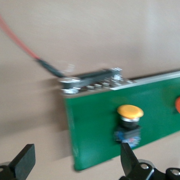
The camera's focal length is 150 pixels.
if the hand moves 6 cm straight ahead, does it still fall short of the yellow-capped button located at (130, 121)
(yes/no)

Yes.

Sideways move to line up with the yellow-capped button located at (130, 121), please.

Right by 3.5 in.

